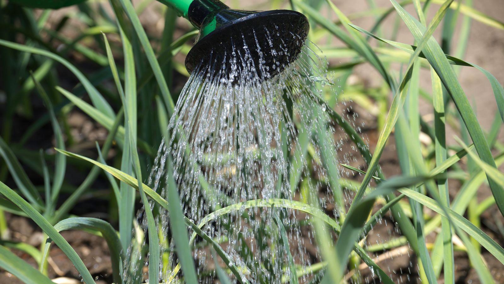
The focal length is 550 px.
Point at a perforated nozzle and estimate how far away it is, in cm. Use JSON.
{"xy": [252, 36], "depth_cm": 49.0}
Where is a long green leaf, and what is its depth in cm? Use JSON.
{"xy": [165, 205], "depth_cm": 44.9}
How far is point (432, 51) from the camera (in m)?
0.455
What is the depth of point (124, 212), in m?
0.538
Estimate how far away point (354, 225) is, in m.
0.353
